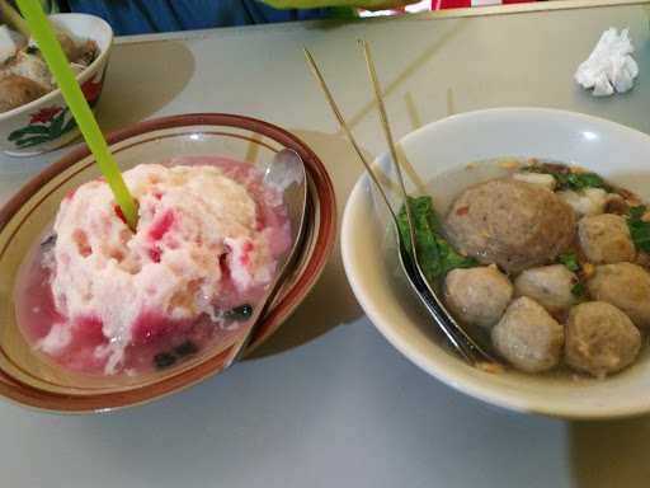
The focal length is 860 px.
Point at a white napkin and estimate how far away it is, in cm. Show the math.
Position in the image: (610, 65)
Endpoints: (593, 94), (627, 31)
Apparent size = √((627 − 593)² + (94 − 31)²) = 72 px
Physical size ≈ 5.0 cm
Depth = focal length × physical size ÷ apparent size = 860 × 5.0 ÷ 72 = 59.7 cm
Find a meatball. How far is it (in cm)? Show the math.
Position in the image: (510, 224)
Endpoints: (446, 217), (574, 229)
Apparent size = √((574 − 446)² + (229 − 217)²) = 129 px
Physical size ≈ 6.7 cm
Depth = focal length × physical size ÷ apparent size = 860 × 6.7 ÷ 129 = 44.7 cm
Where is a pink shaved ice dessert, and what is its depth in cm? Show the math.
Position in the image: (152, 266)
Endpoints: (23, 332), (282, 200)
Apparent size = √((282 − 23)² + (332 − 200)²) = 291 px
Physical size ≈ 15.5 cm
Depth = focal length × physical size ÷ apparent size = 860 × 15.5 ÷ 291 = 45.8 cm
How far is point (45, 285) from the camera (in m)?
0.478
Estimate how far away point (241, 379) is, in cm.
45.5
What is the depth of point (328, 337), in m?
0.471
